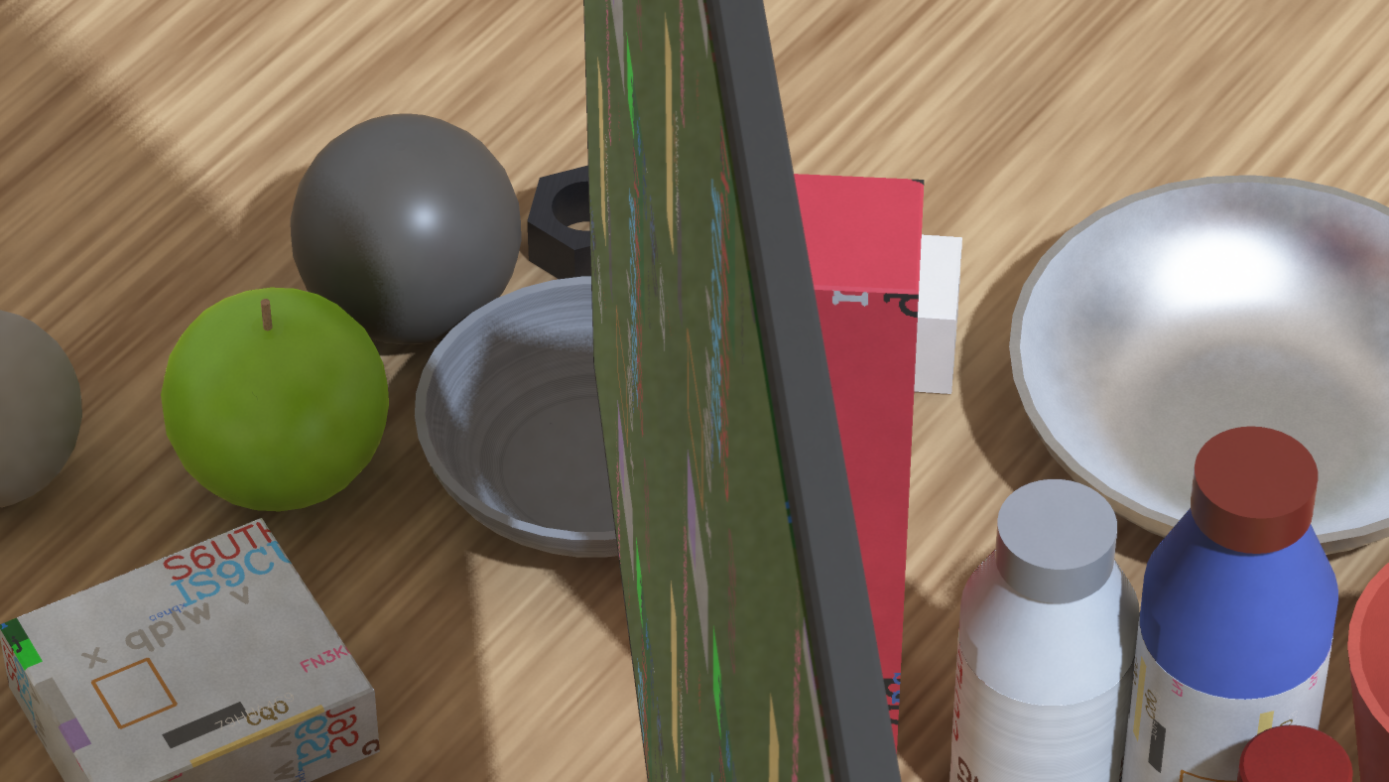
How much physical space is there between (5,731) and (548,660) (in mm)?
149

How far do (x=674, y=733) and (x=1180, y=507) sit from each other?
35.5 centimetres

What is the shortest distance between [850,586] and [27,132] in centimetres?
80.0

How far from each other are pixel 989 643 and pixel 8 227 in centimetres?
36.9

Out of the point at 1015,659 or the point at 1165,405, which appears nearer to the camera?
the point at 1015,659

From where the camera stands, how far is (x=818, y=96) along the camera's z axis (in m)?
1.410

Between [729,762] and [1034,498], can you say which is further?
[1034,498]

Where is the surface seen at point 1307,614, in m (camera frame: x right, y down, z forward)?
(0.151, 0.055, 1.130)

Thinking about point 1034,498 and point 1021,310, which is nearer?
point 1034,498

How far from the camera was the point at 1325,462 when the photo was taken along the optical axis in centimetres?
130.2

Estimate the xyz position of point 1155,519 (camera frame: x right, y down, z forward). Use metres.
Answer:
(0.125, 0.035, 1.248)

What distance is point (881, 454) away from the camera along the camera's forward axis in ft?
3.747

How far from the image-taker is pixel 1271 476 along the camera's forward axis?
1.113m

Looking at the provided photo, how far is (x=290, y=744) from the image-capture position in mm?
1214

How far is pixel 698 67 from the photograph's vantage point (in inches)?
29.67

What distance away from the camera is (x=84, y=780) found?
1.203 metres

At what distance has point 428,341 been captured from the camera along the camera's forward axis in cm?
132.1
